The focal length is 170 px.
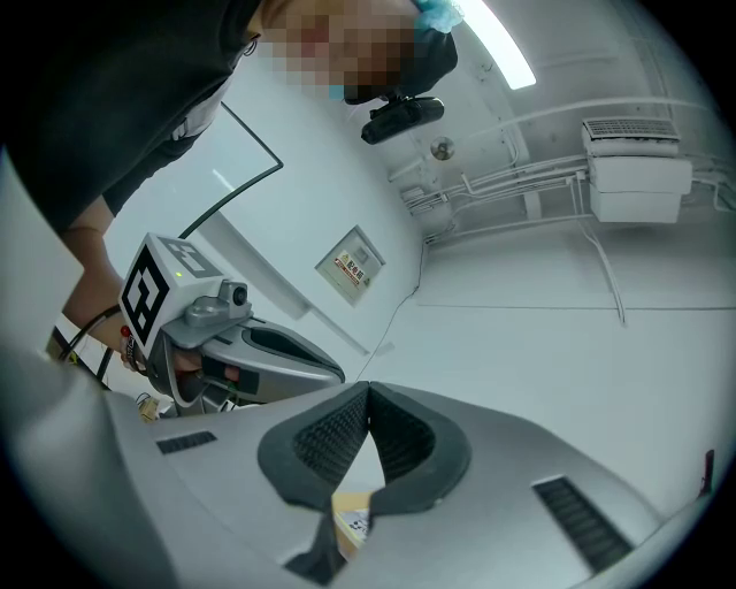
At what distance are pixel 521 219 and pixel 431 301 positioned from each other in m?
1.27

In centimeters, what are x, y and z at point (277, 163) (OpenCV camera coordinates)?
(-38.7, -54.4, 57.7)

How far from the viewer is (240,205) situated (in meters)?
0.87

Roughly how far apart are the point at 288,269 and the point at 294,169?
77.4 cm

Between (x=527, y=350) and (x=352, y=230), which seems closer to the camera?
(x=527, y=350)

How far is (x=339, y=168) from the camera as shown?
1.33 m

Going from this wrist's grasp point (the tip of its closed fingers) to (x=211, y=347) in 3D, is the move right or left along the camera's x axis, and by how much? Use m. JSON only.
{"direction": "left", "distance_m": 0.115}

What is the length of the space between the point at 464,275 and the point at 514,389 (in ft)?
3.60

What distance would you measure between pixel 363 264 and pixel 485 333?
1104 millimetres

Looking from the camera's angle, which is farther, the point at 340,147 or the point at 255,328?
the point at 340,147

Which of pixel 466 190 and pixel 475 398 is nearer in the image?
pixel 475 398

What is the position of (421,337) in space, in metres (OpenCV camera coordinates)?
(0.432, 0.370, 1.408)

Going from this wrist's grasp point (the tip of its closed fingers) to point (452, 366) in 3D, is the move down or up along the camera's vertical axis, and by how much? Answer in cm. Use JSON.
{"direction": "down", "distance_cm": 44.9}

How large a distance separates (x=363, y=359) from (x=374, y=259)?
2.983 feet

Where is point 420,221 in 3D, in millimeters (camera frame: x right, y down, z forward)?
(601, -868, 1956)

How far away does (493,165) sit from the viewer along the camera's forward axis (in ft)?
4.02

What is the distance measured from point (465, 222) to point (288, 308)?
196.6cm

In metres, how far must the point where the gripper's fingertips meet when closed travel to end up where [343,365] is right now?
1.37

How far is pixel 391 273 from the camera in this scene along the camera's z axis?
1669mm

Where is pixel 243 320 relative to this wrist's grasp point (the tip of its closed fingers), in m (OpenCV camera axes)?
(-0.128, -0.025, 0.053)

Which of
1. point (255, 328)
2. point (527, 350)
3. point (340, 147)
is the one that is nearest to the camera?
point (255, 328)

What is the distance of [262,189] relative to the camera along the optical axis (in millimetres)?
946

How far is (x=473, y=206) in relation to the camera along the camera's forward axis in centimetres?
157.6

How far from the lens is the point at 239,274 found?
982 millimetres

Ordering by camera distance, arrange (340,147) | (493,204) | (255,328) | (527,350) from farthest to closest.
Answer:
(493,204)
(340,147)
(527,350)
(255,328)

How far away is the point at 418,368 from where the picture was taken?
1.24 meters

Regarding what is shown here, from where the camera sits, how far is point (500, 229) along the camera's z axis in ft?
4.91
